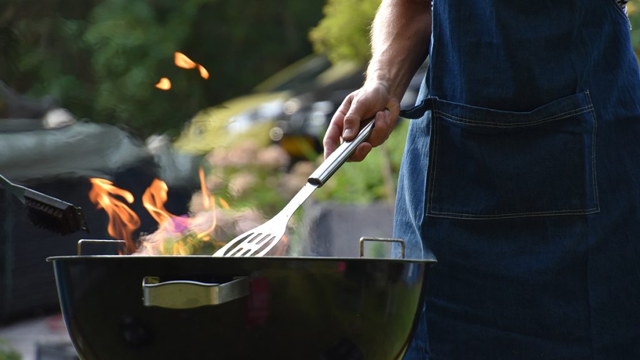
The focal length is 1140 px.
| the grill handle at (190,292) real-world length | 0.13 meters |
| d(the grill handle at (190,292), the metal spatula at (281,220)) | 0.24 meters |
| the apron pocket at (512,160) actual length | 0.26 meters |
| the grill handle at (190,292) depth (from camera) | 1.43 meters |
